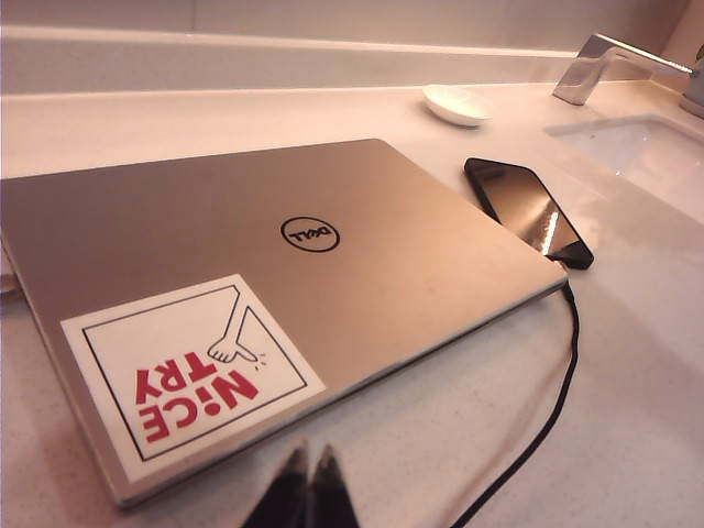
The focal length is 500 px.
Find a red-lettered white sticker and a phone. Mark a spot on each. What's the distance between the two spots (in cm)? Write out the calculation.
Red-lettered white sticker: pixel (189, 365), depth ≈ 23.2 cm
Phone: pixel (512, 193), depth ≈ 49.4 cm
Offset across the image ≈ 25.7 cm
Depth offset = 49.4 - 23.2 = 26.2 cm
Straight-line distance = √(offset across the image² + depth offset²) = √(25.7² + 26.2²) = 36.7 cm
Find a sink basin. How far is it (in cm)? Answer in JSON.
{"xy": [649, 151], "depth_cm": 76.9}
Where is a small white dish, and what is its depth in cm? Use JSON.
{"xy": [455, 105], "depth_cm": 68.1}
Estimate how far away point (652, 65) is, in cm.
79.7
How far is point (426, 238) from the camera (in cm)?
36.8
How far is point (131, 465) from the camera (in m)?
0.190
